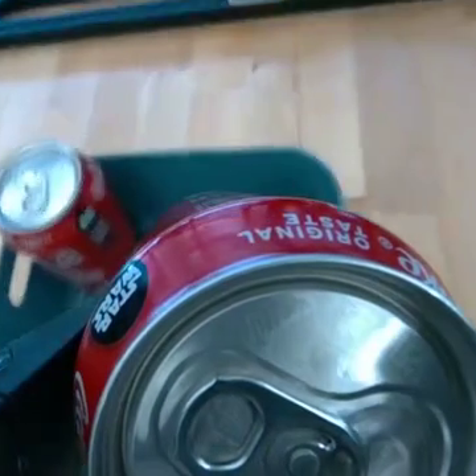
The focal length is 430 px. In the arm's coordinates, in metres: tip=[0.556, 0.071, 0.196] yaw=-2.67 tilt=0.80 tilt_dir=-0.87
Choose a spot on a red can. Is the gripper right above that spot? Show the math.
Red can: at (58, 213)
Where the gripper would land: (232, 316)
Error right in the picture: about -0.098 m
Error up in the picture: about 0.077 m
Picture right, in the arm's axes = (cos(yaw), sin(yaw)) = (cos(-2.67), sin(-2.67)) = (-0.891, -0.454)
Picture up, in the arm's axes = (-sin(yaw), cos(yaw)) = (0.454, -0.891)
Move = error right * picture right + error up * picture up = -0.098 * (-0.891, -0.454) + 0.077 * (0.454, -0.891) = (0.122, -0.024) m
Goal = tip + move = (0.556, 0.071) + (0.122, -0.024) = (0.678, 0.047) m
Length of the move = sqrt(0.122^2 + (-0.024)^2) = 0.124 m
Lined up (within 0.02 m)? 0.124 >= 0.02, so no
